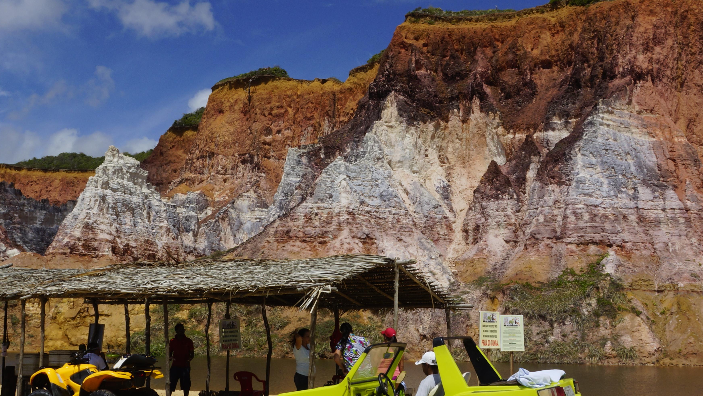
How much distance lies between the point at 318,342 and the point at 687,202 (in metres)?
22.6

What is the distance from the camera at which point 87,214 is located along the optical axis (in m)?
48.7

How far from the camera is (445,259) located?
4158 cm

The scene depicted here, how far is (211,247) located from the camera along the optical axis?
55.9 m

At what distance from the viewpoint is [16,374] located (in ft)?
48.4

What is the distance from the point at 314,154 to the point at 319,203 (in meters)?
10.1

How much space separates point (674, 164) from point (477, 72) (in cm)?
1487

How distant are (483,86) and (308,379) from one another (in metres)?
41.3

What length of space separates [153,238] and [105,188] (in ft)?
17.3

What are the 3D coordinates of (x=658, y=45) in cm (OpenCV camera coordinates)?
(1908, -946, 4447)

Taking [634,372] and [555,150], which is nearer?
[634,372]

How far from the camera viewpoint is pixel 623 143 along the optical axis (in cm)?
4125

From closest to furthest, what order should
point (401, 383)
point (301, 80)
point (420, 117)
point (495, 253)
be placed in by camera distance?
1. point (401, 383)
2. point (495, 253)
3. point (420, 117)
4. point (301, 80)

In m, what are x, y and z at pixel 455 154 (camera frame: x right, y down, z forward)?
(7.12, -2.94, 47.90)

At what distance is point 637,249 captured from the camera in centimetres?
3770

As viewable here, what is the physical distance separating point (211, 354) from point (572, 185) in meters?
22.9

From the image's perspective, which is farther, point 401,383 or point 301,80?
point 301,80

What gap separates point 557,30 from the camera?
50946 mm

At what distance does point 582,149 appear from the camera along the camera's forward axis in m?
41.0

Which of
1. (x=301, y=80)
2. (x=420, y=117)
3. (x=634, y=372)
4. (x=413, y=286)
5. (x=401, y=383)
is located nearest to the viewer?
(x=401, y=383)

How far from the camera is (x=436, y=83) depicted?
5058 centimetres

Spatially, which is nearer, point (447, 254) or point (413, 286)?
point (413, 286)

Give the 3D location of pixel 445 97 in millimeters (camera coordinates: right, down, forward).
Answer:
(6624, -7114, 49617)
